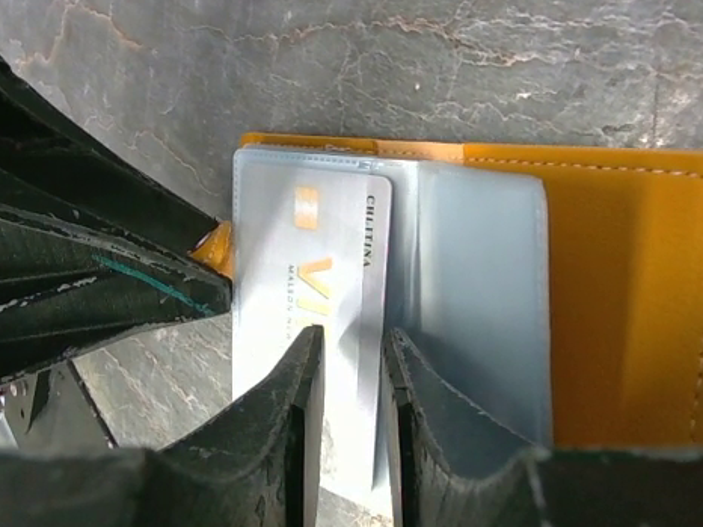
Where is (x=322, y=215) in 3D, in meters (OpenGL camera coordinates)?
(-0.008, 0.013, -0.157)

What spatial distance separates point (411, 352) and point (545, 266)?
1.27 inches

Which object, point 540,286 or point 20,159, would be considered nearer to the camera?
point 540,286

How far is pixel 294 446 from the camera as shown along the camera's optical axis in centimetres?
8.6

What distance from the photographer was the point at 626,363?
0.383 ft

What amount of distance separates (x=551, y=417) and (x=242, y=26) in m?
0.152

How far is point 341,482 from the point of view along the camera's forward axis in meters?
0.165

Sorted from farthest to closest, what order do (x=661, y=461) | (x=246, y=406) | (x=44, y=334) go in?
(x=44, y=334) > (x=246, y=406) > (x=661, y=461)

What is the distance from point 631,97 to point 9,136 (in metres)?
0.158

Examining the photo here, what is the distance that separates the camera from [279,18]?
0.593ft

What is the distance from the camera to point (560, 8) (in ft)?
0.397

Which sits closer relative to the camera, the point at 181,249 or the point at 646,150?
the point at 646,150

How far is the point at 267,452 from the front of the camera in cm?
7.4

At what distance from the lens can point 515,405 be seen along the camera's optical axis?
0.407ft

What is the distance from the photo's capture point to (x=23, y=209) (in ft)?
0.463

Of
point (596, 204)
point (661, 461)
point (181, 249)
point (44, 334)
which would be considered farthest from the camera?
point (181, 249)

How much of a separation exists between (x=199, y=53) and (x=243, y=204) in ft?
0.233

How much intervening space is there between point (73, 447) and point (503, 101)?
314 millimetres

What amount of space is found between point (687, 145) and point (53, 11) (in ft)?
0.995

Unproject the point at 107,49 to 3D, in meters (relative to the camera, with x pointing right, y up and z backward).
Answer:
(-0.107, 0.094, -0.261)

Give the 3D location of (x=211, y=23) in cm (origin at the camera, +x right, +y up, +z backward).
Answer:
(-4.8, 8.3, -20.5)

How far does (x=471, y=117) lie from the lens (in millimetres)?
138

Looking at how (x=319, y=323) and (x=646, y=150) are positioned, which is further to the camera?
(x=319, y=323)
